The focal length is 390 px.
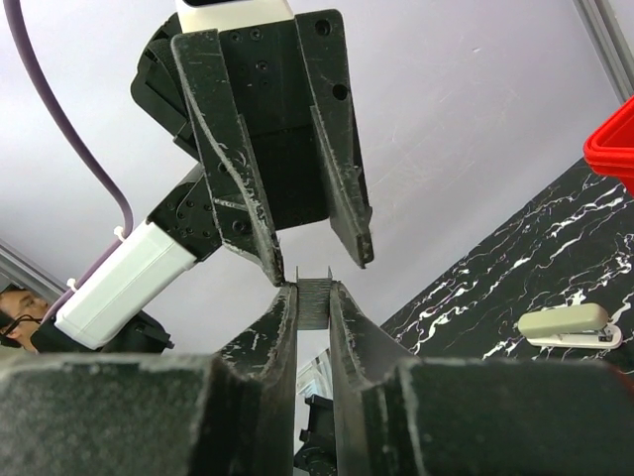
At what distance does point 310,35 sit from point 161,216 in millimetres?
191

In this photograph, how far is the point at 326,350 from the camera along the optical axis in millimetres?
834

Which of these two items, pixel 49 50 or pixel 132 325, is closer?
pixel 132 325

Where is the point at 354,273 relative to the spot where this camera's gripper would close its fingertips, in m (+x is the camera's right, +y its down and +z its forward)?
(0.068, 0.042, 0.623)

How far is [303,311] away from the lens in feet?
0.460

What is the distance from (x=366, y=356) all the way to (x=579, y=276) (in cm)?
58.5

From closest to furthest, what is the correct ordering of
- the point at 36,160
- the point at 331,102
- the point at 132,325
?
the point at 331,102, the point at 132,325, the point at 36,160

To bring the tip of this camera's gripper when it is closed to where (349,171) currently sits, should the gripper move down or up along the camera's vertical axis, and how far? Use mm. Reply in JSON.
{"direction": "up", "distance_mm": 48}

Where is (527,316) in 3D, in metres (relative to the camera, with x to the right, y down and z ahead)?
(0.273, 0.098, 0.508)

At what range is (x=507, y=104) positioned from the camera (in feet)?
2.294

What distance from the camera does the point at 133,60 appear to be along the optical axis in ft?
1.976

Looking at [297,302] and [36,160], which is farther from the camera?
[36,160]

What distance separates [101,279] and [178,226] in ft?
0.353

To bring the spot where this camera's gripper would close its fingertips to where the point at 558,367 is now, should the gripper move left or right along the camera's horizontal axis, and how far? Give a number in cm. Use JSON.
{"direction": "right", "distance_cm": 2.3}

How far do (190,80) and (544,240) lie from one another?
0.633 m

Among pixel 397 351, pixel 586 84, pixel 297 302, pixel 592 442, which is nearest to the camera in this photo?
pixel 592 442

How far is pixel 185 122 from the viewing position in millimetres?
268

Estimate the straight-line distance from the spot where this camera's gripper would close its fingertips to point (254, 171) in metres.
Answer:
0.056

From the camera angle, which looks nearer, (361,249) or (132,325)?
(361,249)

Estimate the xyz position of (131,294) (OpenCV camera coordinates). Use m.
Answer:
(-0.176, 0.048, 0.357)

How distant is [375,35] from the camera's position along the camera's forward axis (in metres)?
0.631

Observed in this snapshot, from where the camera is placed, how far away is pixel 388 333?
738 millimetres

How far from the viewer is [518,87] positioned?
0.691 metres

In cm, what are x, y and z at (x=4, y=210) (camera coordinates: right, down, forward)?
(-54.4, -5.4, 65.9)

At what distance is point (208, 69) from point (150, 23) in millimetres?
537

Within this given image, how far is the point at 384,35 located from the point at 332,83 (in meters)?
0.539

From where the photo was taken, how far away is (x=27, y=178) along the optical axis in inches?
25.44
